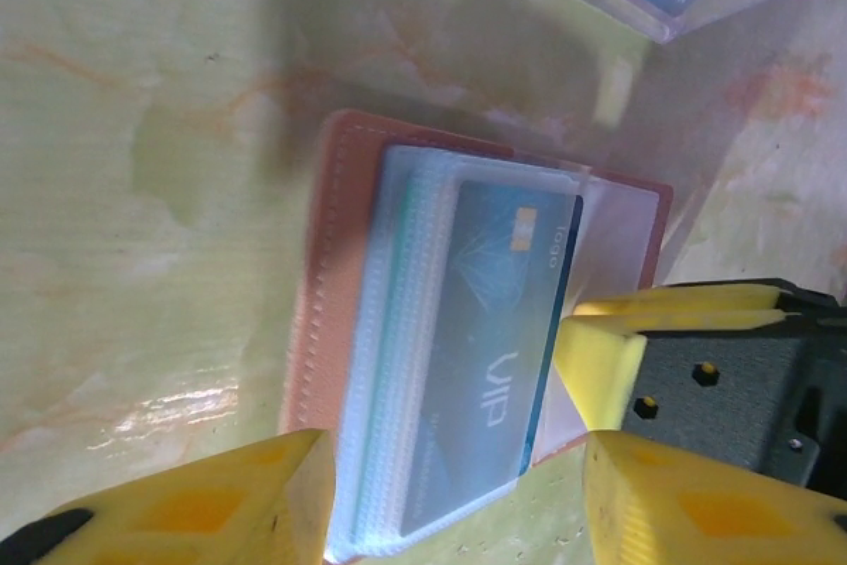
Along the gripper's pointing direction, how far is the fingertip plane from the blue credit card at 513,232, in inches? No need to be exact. 2
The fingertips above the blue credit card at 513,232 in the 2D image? no
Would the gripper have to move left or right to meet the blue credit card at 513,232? right
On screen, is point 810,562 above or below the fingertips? below
